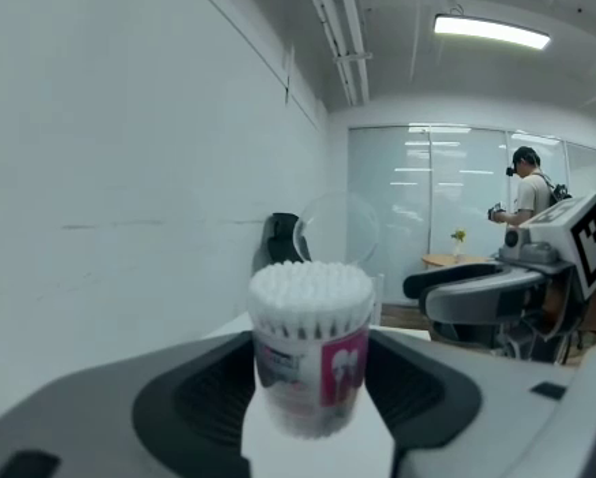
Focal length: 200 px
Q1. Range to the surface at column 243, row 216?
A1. 108.5 cm.

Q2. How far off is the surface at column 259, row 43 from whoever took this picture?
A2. 101.6 cm.

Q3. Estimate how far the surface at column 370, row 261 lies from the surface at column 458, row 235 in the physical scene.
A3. 113.2 cm.

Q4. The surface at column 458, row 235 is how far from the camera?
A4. 183.9 cm.

